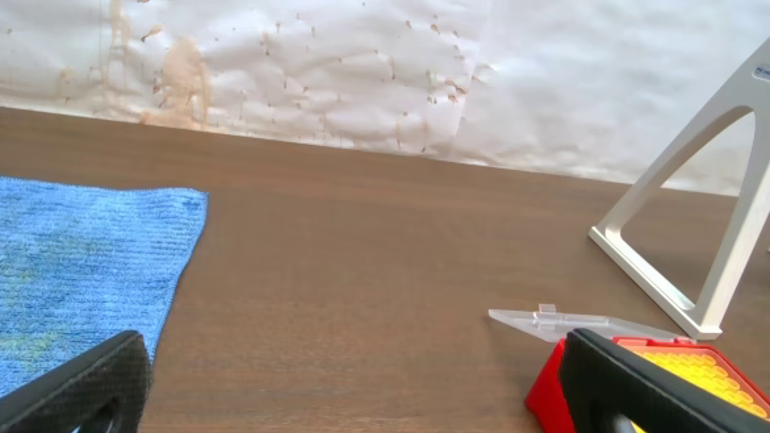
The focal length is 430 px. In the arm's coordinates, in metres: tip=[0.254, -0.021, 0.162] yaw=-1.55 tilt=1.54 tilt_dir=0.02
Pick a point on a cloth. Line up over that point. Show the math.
Cloth: at (59, 255)
Spot straight below the gripper: below the picture
Offset right in the picture ≈ -0.212 m
Offset up in the picture ≈ 0.191 m
Picture right, in the arm's axes = (cos(yaw), sin(yaw)) = (cos(-1.55), sin(-1.55)) = (0.021, -1.000)
Picture up, in the arm's axes = (-sin(yaw), cos(yaw)) = (1.000, 0.021)
Move = offset right × picture right + offset up × picture up = -0.212 × (0.021, -1.000) + 0.191 × (1.000, 0.021) = (0.187, 0.216) m
Goal = tip + move = (0.254, -0.021) + (0.187, 0.216) = (0.441, 0.195) m
Length of the move = √(0.187² + 0.216²) = 0.286 m
Lined up before moving (within 0.02 m)? 0.286 ≥ 0.02, so no
